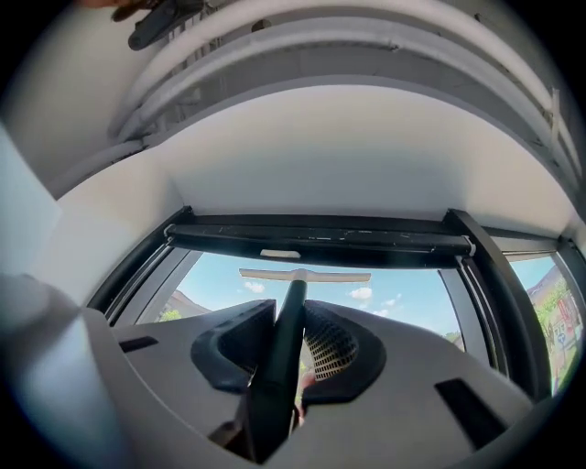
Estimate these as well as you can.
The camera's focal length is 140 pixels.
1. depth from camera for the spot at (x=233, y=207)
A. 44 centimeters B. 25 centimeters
A
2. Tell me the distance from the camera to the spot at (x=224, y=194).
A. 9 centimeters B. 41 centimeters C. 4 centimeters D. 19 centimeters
B
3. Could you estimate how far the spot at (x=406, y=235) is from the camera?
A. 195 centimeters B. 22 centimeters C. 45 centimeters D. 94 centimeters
B
